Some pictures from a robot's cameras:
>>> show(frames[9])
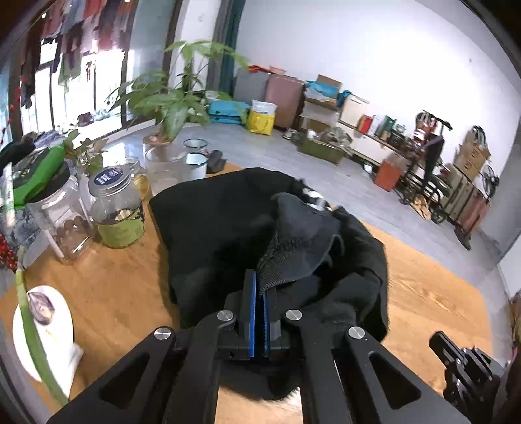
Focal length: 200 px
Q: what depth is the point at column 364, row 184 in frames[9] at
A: Roughly 170 cm from the viewpoint.
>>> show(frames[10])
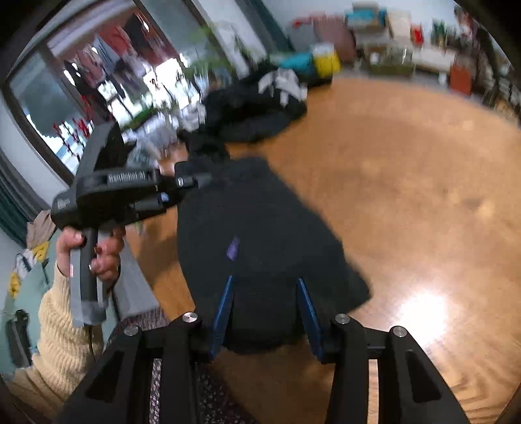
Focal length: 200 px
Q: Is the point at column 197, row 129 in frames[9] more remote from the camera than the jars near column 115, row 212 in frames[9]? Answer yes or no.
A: yes
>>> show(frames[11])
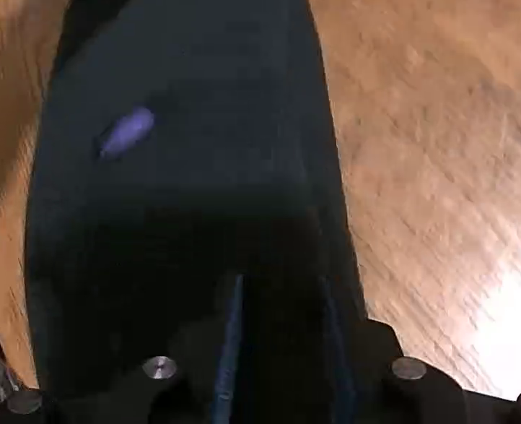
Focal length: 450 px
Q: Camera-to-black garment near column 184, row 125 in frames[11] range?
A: Approximately 20 cm.
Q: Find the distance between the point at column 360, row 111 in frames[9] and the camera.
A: Close to 172 cm.
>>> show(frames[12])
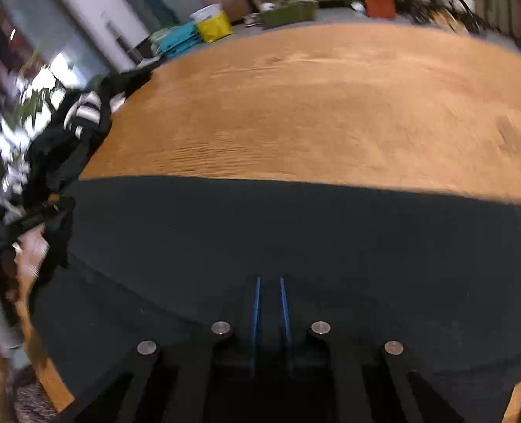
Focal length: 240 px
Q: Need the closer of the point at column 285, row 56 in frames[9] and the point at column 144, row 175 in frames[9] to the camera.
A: The nearer one is the point at column 144, row 175 in frames[9].
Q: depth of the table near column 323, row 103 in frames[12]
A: It's 19 cm away.
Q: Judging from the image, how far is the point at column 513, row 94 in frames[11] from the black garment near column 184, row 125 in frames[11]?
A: About 16 cm.
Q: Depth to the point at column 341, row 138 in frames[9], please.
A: It's 175 cm away.
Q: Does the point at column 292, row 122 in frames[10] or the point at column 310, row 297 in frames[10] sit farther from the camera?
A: The point at column 292, row 122 in frames[10] is further away.
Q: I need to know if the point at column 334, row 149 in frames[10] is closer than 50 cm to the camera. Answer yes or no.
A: yes
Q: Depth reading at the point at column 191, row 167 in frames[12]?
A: That's 21 cm.
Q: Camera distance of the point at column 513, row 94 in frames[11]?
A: That's 18 cm.
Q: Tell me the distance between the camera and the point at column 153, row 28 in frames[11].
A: Somewhere near 23 cm.
